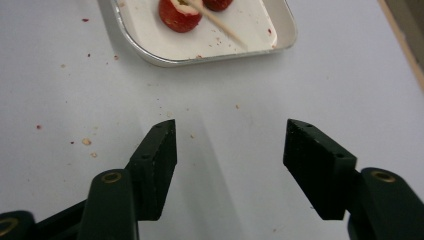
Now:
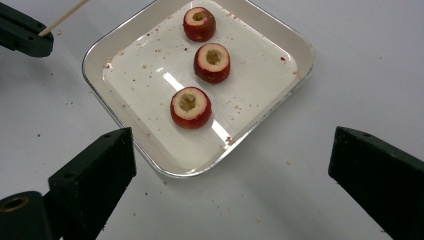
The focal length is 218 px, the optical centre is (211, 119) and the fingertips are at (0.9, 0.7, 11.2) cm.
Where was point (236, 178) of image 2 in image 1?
[189, 93]
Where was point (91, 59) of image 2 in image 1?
out of view
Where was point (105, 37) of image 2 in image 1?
out of view
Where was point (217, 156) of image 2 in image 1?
[185, 62]
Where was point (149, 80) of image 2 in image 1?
out of view
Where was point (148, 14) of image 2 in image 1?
out of view
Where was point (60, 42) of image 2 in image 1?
out of view
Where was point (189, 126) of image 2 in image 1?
[171, 22]
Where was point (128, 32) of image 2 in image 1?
out of view
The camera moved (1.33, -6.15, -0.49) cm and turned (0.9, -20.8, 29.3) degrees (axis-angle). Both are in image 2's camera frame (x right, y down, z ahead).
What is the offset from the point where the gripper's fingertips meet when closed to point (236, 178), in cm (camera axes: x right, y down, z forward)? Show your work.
Same point in image 1: (189, 93)
Lens distortion: small
Without the rotation = (189, 93) rotated by (-0.9, 20.8, -29.3) degrees = (257, 90)
Parallax in y = 90 − 178 = -88 px
Pixels from centre = 90 − 119 = -29 px
Depth = (focal length × move down − pixels from centre × move ahead) ÷ parallax = (218 × (-6.15) − (-29) × (-0.49)) ÷ (-88) = (-1340.7 − 14.21) ÷ (-88) = -1354.91 ÷ (-88) = 15.4 cm
Right of the camera = (x − centre x) × depth ÷ focal length = (236 − 211) × 15.4 ÷ 218 = 1.8 cm
Down from the camera = (y − centre y) × depth ÷ focal length = (178 − 119) × 15.4 ÷ 218 = 4.2 cm
From the fingertips = (right, down, depth) − fingertips = (1.8, 4.2, 15.4) − (0.9, 0.7, 11.2) = (0.9, 3.5, 4.2) cm
Would closing now pinch that exact spot? no
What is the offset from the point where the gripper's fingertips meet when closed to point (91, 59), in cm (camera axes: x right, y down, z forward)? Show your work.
Same point in image 1: out of view, so can't triangulate
Estimated depth ≈ 18.7 cm
Right of the camera = (x − centre x) × depth ÷ focal length = (91 − 211) × 18.7 ÷ 218 = -10.3 cm
Down from the camera = (y − centre y) × depth ÷ focal length = (59 − 119) × 18.7 ÷ 218 = -5.1 cm
From the fingertips = (right, down, depth) − fingertips = (-10.3, -5.1, 18.7) − (0.9, 0.7, 11.2) = (-11.2, -5.8, 7.5) cm
Would closing now pinch that exact spot? no
